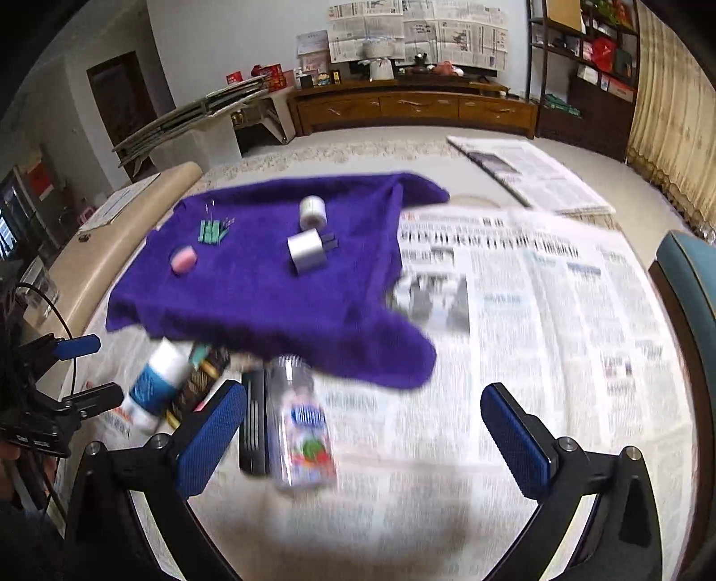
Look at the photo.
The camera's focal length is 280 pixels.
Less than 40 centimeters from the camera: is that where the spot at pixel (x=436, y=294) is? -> yep
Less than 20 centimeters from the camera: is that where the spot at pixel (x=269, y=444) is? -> yep
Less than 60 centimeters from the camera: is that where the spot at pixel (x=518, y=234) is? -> yep
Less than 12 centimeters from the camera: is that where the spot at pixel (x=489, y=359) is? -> nope
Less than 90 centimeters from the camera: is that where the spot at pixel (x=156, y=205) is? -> yep
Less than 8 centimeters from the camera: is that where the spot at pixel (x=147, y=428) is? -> nope
